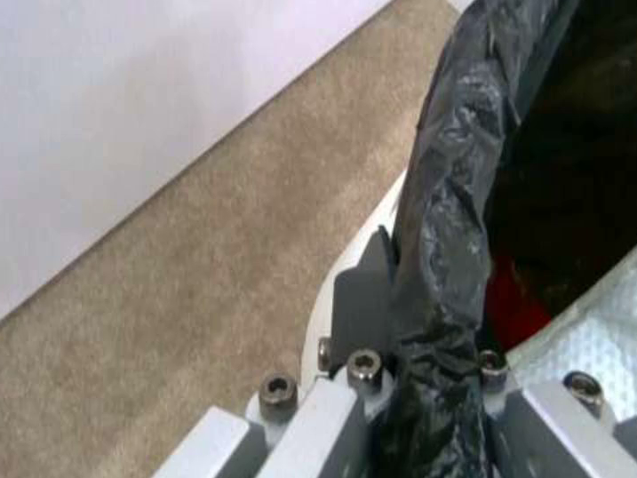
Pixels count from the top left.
What's the range from the camera to the spot at column 386, row 252? No need to be exact. Tell me briefly. The spot at column 386, row 252 sits about 12 centimetres away.
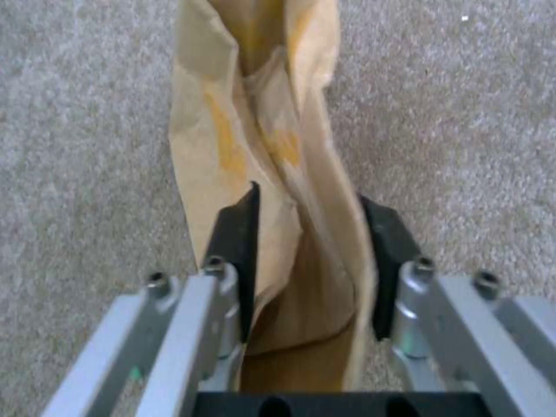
What's the range from the camera to the spot at column 147, row 110? No need to be exact. Tell me briefly. The spot at column 147, row 110 sits about 20 centimetres away.
